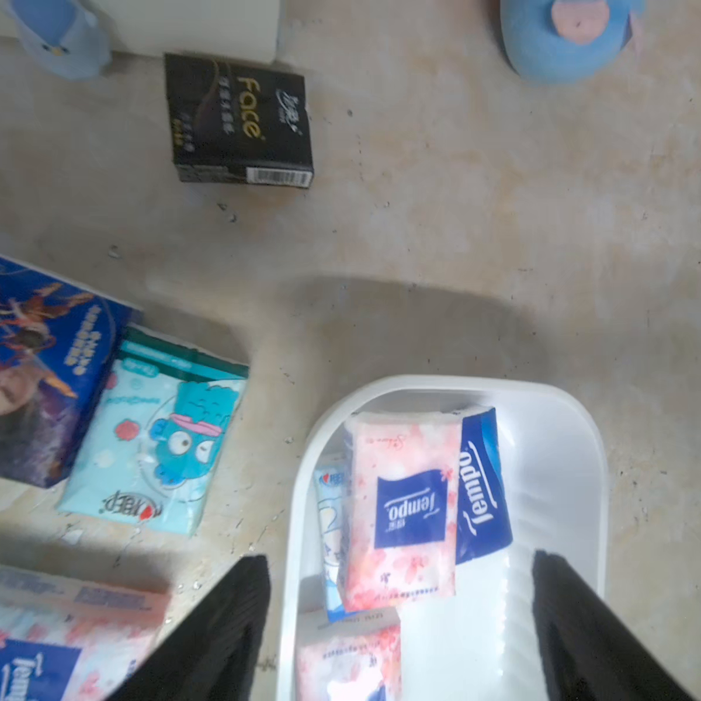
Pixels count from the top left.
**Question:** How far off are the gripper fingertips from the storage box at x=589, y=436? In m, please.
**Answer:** 0.144 m

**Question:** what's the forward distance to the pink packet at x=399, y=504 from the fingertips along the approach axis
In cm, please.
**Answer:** 5.6 cm

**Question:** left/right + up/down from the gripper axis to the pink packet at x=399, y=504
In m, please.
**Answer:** left by 0.004 m and down by 0.038 m

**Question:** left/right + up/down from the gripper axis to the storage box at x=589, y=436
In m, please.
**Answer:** right by 0.094 m and down by 0.041 m

